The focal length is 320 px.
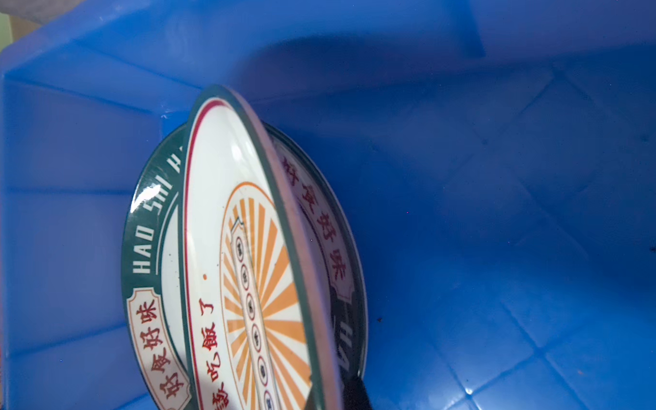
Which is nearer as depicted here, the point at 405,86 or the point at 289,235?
the point at 289,235

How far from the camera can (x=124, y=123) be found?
252 millimetres

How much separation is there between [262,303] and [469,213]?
10.0cm

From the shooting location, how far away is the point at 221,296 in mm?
183

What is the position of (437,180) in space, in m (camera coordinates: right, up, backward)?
(0.050, 0.010, -0.146)

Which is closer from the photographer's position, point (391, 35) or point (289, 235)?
point (289, 235)

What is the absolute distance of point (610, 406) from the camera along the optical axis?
0.111 metres

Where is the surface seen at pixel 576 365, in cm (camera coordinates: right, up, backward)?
(9.3, -5.7, -11.7)

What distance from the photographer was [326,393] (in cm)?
6.7

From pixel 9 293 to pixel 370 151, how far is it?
0.236m

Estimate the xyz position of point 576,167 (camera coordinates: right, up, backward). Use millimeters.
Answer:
(93, 13, -117)

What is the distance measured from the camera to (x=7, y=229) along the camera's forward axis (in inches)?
8.14

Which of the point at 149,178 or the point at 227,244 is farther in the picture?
the point at 149,178

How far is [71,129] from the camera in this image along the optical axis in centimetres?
22.8

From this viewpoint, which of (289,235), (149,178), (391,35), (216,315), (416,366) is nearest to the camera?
(289,235)

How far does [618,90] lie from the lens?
11.0 centimetres

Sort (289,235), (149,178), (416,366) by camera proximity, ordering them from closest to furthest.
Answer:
(289,235) → (416,366) → (149,178)

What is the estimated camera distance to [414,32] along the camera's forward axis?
0.116 meters

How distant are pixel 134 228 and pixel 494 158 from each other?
231 mm

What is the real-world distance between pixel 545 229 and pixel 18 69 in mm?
282

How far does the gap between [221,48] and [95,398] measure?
9.86 inches

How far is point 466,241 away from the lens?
0.139 metres

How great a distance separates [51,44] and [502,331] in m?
0.240
